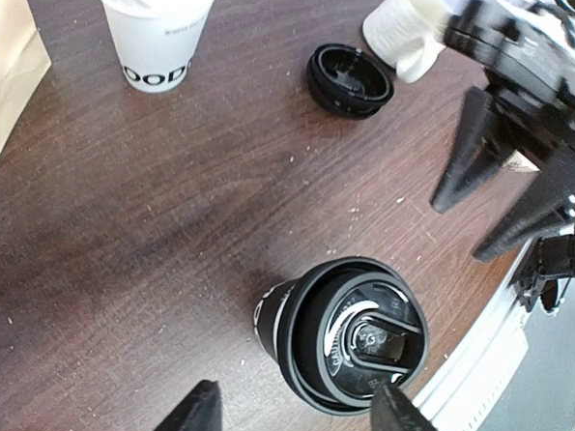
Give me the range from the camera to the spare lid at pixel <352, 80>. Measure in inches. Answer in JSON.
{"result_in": 12.6}

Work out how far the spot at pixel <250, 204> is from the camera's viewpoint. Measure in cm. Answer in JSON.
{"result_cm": 27.2}

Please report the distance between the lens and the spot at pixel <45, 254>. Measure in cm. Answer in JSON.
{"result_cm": 20.5}

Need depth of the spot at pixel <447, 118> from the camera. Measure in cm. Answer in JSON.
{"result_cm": 39.3}

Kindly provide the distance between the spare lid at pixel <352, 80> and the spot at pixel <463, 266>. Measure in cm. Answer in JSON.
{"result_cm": 24.9}

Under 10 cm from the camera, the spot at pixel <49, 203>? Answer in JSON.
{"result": false}

